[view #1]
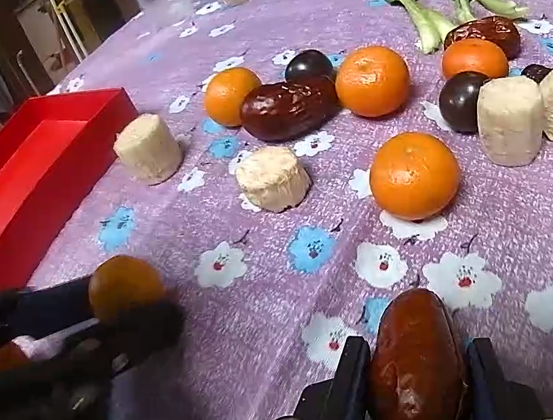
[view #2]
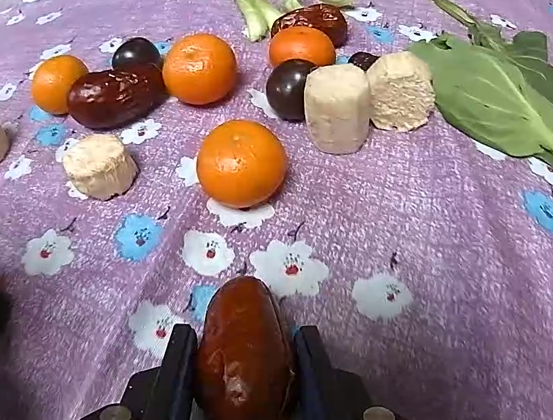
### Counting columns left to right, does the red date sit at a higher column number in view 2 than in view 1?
no

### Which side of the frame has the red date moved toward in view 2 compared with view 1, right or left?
left

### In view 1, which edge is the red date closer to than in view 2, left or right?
right

